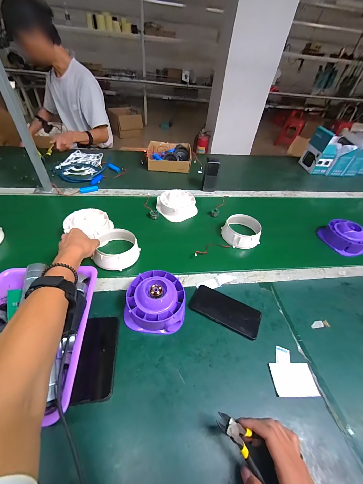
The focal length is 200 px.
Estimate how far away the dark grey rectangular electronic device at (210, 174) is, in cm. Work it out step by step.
Endpoints: (213, 157), (206, 191)
True span ~ 15.1 cm
Apparent span = sqrt((213 - 206)**2 + (191 - 157)**2) = 35 px
Distance = focal length * true span / apparent span = 200 * 15.1 / 35 = 86.3 cm
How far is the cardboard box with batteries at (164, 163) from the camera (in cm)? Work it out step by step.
Endpoints: (145, 155), (191, 158)
True span ~ 23.0 cm
Apparent span = sqrt((191 - 145)**2 + (158 - 155)**2) = 46 px
Distance = focal length * true span / apparent span = 200 * 23.0 / 46 = 100.0 cm
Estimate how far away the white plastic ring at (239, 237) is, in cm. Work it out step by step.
Endpoints: (221, 232), (261, 231)
True span ~ 13.9 cm
Apparent span = sqrt((261 - 221)**2 + (232 - 231)**2) = 40 px
Distance = focal length * true span / apparent span = 200 * 13.9 / 40 = 69.5 cm
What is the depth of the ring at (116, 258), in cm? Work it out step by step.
Endpoints: (91, 257), (138, 257)
True span ~ 13.4 cm
Apparent span = 138 - 91 = 47 px
Distance = focal length * true span / apparent span = 200 * 13.4 / 47 = 57.0 cm
